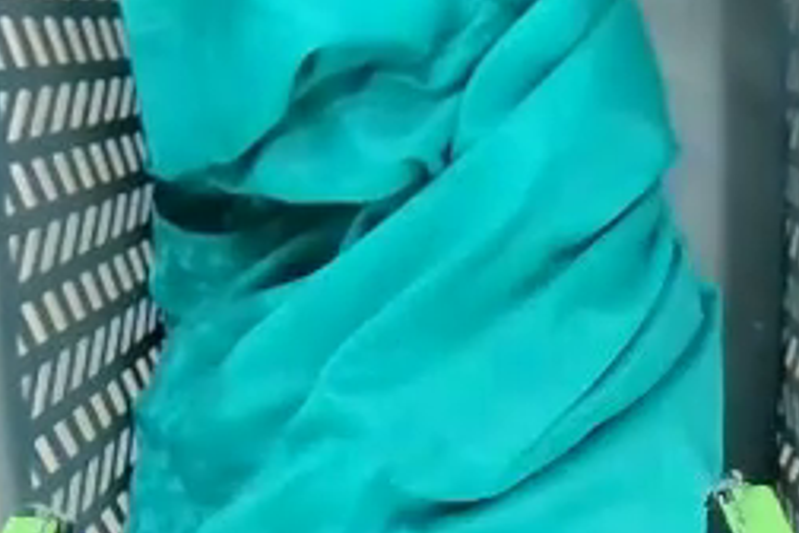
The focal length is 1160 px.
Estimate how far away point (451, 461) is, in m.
0.28
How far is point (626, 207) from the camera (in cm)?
29.8
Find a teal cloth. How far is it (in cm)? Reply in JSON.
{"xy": [426, 414], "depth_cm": 27.4}
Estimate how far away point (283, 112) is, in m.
0.28
